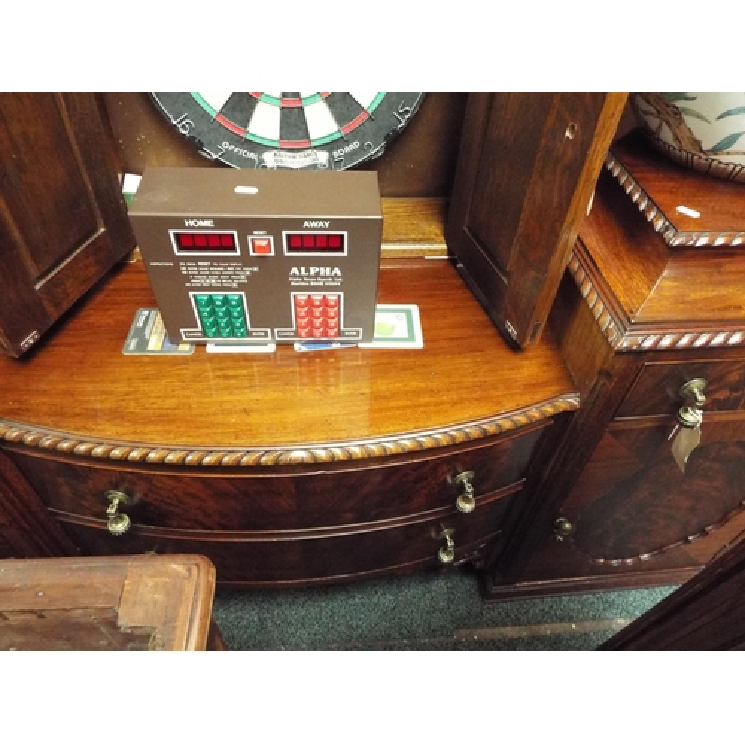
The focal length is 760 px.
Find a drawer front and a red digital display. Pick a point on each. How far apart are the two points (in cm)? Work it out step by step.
Drawer front: pixel (280, 493), depth ≈ 113.2 cm
Red digital display: pixel (204, 242), depth ≈ 103.2 cm
Difference in the image plane ≈ 37.1 cm
Depth difference = 113.2 - 103.2 = 10.0 cm
Straight-line distance = √(difference in the image plane² + depth difference²) = √(37.1² + 10.0²) = 38.4 cm
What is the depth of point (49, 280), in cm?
108.4
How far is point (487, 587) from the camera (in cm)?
161.5
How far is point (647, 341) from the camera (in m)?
1.035
